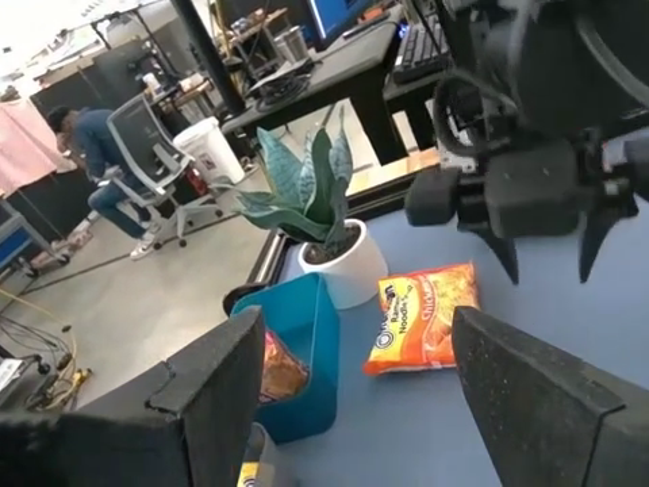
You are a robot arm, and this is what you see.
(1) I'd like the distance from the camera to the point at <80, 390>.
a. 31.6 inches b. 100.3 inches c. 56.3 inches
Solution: b
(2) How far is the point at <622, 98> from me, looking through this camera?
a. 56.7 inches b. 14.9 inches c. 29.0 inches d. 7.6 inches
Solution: d
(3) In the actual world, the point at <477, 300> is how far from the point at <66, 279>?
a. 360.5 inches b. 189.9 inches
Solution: b
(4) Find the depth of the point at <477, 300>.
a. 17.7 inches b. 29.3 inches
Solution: a
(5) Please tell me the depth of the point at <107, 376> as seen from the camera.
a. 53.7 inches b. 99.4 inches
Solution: b
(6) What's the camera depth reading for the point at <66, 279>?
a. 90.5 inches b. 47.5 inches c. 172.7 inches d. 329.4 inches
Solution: c
